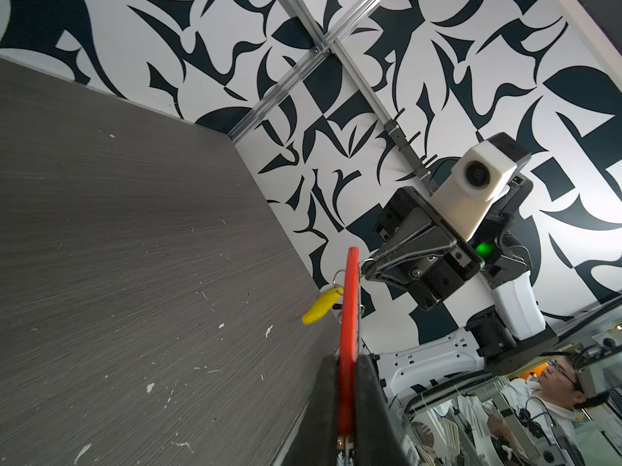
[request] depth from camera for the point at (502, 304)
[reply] 363mm.
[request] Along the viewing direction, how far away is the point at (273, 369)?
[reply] 520mm.
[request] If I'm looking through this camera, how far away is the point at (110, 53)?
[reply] 557mm.
